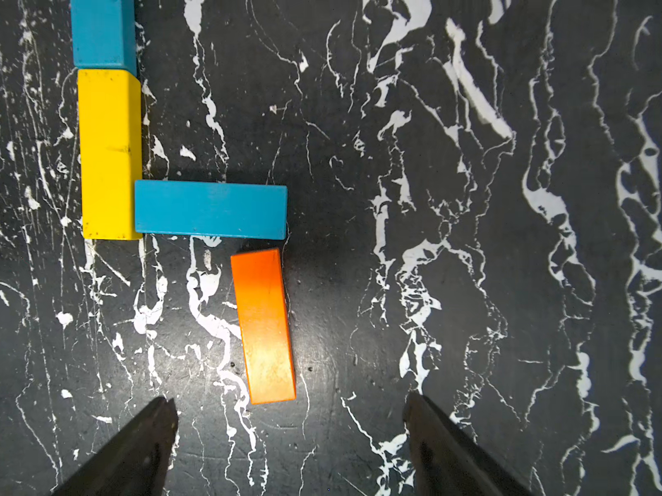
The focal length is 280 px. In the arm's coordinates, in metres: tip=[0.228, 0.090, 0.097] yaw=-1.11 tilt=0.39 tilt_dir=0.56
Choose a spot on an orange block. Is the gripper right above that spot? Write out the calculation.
Orange block: at (263, 326)
Where the gripper would land: (298, 322)
Gap right in the picture: about -0.021 m
Gap up in the picture: about 0.002 m
Picture right, in the arm's axes = (cos(yaw), sin(yaw)) = (cos(-1.11), sin(-1.11)) = (0.445, -0.896)
Picture up, in the arm's axes = (-sin(yaw), cos(yaw)) = (0.896, 0.445)
Move = gap right * picture right + gap up * picture up = -0.021 * (0.445, -0.896) + 0.002 * (0.896, 0.445) = (-0.008, 0.020) m
Goal = tip + move = (0.228, 0.090) + (-0.008, 0.020) = (0.220, 0.110) m
Distance to move = sqrt((-0.008)^2 + 0.020^2) = 0.022 m
Lined up (within 0.02 m)? 0.022 >= 0.02, so no
